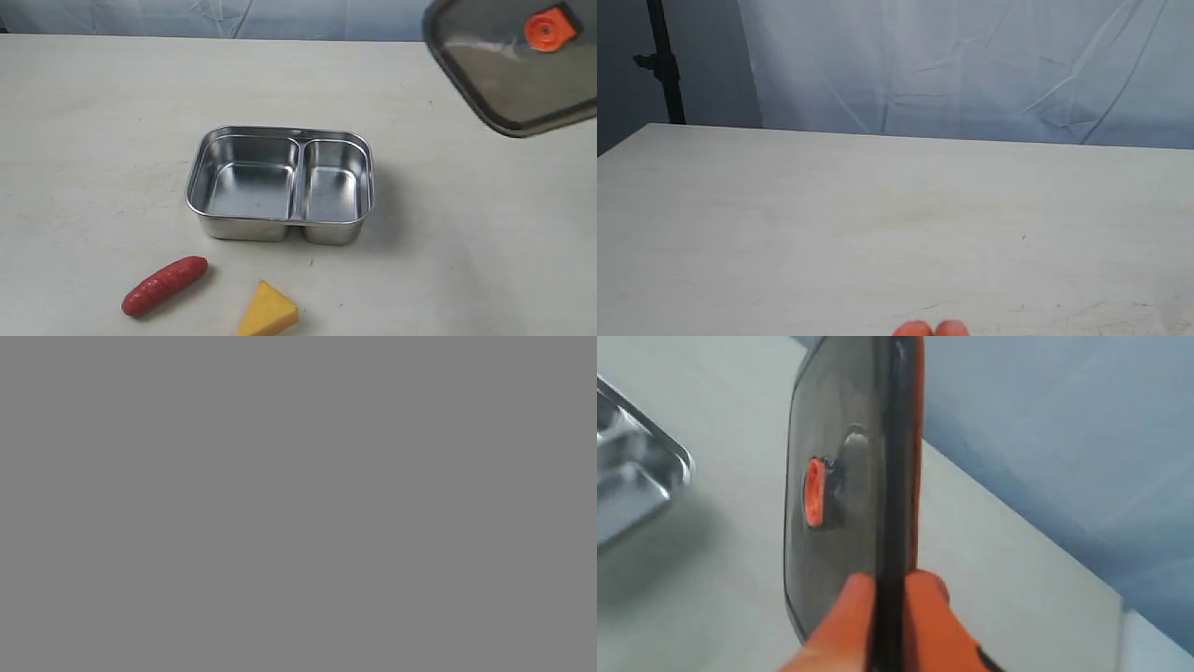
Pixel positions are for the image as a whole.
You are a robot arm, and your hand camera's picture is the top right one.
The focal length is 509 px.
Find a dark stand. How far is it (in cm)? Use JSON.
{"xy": [661, 61], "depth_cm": 71.3}
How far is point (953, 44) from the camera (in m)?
0.68
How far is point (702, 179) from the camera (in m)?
0.57
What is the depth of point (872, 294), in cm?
40.9
